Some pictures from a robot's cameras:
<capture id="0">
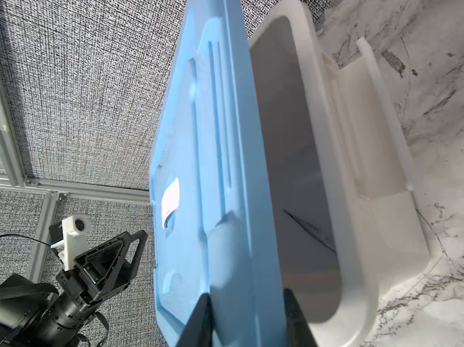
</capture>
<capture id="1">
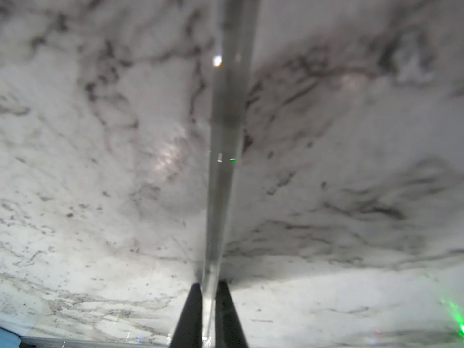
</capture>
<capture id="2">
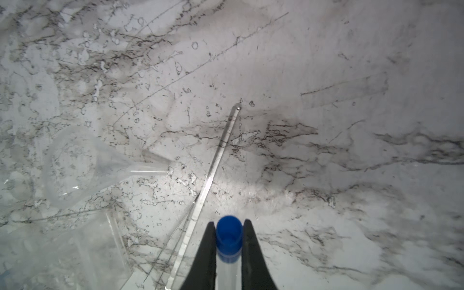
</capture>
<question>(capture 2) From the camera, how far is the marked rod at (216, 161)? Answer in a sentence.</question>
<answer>It's roughly 146 mm from the lens.</answer>
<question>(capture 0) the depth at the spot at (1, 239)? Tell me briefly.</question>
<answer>Maybe 680 mm.</answer>
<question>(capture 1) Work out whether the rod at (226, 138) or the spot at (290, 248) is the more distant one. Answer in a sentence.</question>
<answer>The spot at (290, 248) is further.</answer>
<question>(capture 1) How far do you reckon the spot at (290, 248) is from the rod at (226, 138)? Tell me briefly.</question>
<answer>Straight line: 44 mm.</answer>
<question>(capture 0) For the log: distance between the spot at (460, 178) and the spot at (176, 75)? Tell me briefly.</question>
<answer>roughly 268 mm</answer>
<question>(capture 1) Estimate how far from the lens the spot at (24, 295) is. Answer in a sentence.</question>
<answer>The depth is 143 mm.</answer>
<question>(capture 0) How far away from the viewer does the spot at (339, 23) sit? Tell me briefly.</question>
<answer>Somewhere near 342 mm.</answer>
